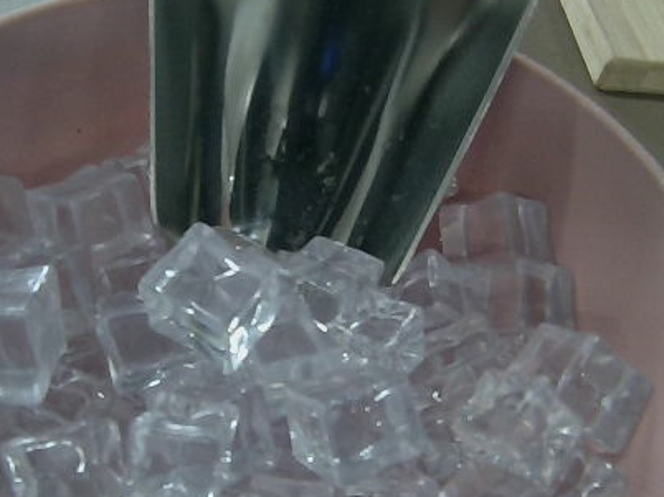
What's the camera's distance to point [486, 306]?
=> Looks like 220 mm.
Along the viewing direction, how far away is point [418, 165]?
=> I'd say 222 mm.
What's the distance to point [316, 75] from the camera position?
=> Around 213 mm.
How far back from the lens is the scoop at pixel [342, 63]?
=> The camera is 213 mm from the scoop at pixel [342, 63].
